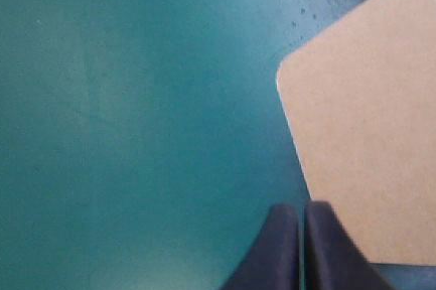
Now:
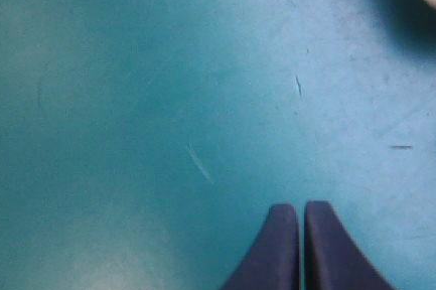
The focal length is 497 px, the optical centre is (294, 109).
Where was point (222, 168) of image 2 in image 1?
hidden
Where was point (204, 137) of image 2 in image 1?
hidden
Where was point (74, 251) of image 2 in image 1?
out of view
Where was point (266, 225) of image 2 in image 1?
on the gripper
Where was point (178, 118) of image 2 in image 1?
hidden
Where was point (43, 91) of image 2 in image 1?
[190, 207]
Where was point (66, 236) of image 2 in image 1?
out of view
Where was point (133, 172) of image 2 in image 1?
hidden
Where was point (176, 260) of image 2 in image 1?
out of view
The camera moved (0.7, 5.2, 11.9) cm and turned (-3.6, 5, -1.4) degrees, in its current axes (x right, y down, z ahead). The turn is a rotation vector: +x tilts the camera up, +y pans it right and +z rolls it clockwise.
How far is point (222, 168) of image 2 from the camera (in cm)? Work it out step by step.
In image 1: hidden, so can't triangulate
Estimated depth ≈ 21.2 cm
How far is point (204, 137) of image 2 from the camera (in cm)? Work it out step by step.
In image 1: hidden, so can't triangulate
Estimated depth ≈ 21.5 cm
